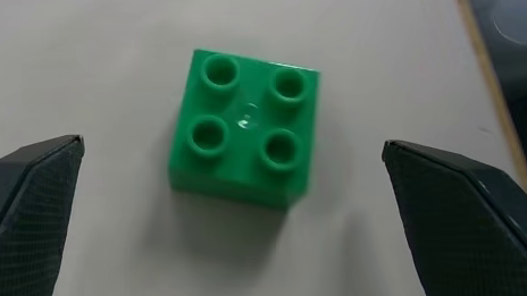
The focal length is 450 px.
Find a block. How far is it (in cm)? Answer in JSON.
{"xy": [244, 129], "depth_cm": 10.6}
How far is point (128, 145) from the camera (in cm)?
12.7
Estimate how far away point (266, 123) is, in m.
0.106
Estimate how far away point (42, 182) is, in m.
0.076
